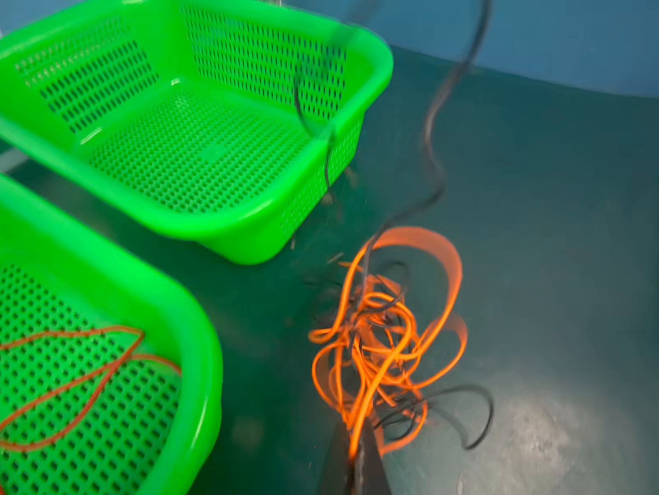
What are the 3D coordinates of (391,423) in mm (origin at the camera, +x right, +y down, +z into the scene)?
(44, 115, 184)

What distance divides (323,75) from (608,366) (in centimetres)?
36.5

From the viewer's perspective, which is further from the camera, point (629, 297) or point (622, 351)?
point (629, 297)

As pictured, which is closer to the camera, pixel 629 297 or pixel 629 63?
pixel 629 297

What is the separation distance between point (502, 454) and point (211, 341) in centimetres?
19.5

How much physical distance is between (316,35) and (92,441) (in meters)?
0.379

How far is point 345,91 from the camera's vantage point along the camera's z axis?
314 millimetres

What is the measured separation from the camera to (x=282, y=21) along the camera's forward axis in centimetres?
32.1

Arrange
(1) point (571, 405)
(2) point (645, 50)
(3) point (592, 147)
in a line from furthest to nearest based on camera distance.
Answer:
(2) point (645, 50)
(3) point (592, 147)
(1) point (571, 405)

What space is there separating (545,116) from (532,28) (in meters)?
0.144

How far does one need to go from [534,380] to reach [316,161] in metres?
0.219

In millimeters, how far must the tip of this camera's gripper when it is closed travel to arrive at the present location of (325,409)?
114

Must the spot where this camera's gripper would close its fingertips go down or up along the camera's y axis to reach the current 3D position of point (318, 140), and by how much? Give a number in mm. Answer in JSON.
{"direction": "up", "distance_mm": 127}

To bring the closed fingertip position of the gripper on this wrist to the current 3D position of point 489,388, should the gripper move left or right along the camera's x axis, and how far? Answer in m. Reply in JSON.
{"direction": "right", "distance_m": 0.111}

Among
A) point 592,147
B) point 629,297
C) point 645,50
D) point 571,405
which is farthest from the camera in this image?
point 645,50

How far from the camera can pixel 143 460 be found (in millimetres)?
183

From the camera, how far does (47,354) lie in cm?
22.8

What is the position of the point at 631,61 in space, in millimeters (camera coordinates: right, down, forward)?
(407, -234, 361)

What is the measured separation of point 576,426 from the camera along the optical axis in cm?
17.1

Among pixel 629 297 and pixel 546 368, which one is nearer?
pixel 546 368

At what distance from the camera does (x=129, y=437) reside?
19.1 cm

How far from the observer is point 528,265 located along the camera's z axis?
238mm

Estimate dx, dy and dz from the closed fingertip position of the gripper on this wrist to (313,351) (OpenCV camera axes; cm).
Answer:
(-1.9, 1.9, 12.3)

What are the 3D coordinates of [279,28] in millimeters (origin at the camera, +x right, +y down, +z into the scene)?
(-52, -220, 323)

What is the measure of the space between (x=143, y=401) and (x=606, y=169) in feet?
1.607

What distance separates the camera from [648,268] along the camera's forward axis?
22.8 cm

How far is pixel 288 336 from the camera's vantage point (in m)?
0.223
